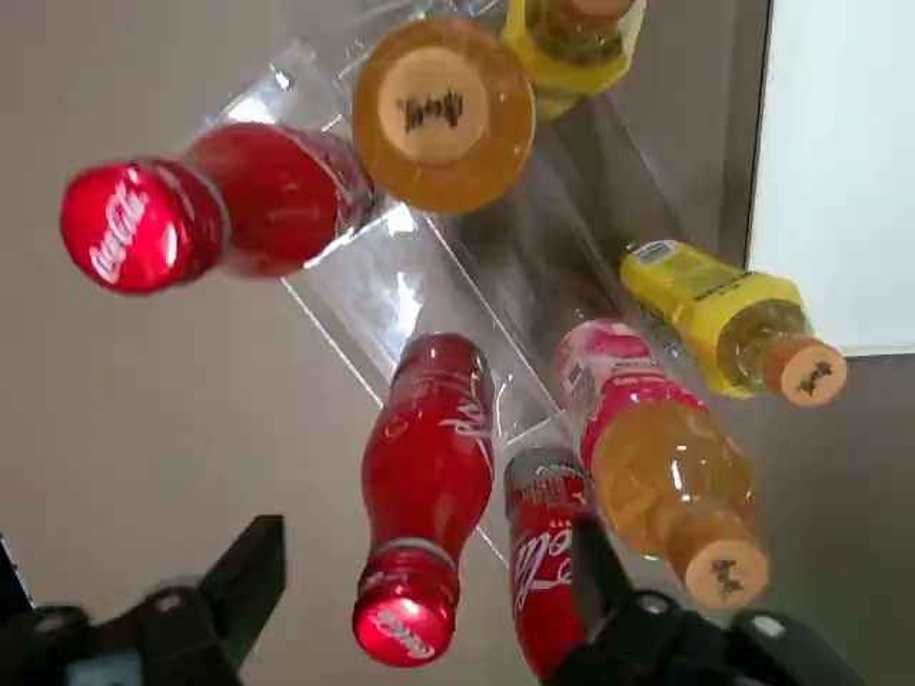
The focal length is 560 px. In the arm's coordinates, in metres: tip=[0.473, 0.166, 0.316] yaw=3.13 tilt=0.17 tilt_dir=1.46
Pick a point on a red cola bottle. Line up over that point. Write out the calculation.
Red cola bottle: pixel (426, 460)
Spot straight below the gripper: (439, 466)
Gap right in the picture ≈ -0.004 m
Gap up in the picture ≈ 0.000 m
Picture right, in the arm's axes = (cos(yaw), sin(yaw)) = (cos(3.13), sin(3.13)) = (-1.000, 0.012)
Picture up, in the arm's axes = (-sin(yaw), cos(yaw)) = (-0.012, -1.000)
Move = gap right * picture right + gap up * picture up = -0.004 * (-1.000, 0.012) + 0.000 * (-0.012, -1.000) = (0.004, 0.000) m
Target = tip + move = (0.473, 0.166) + (0.004, 0.000) = (0.477, 0.166) m
Length of the move = sqrt(0.004^2 + 0.000^2) = 0.004 m
Lined up already (within 0.02 m)? 0.004 < 0.02, so yes
